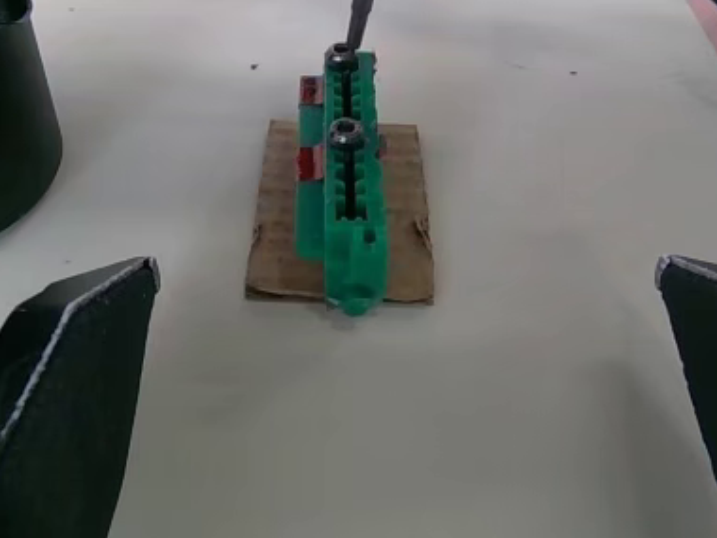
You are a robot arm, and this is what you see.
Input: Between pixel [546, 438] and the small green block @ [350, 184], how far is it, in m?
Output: 0.046 meters
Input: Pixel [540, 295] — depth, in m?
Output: 0.117 meters
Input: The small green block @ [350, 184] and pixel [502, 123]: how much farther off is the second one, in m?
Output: 0.033 meters
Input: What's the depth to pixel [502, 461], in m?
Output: 0.098 meters
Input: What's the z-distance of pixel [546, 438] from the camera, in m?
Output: 0.101 meters
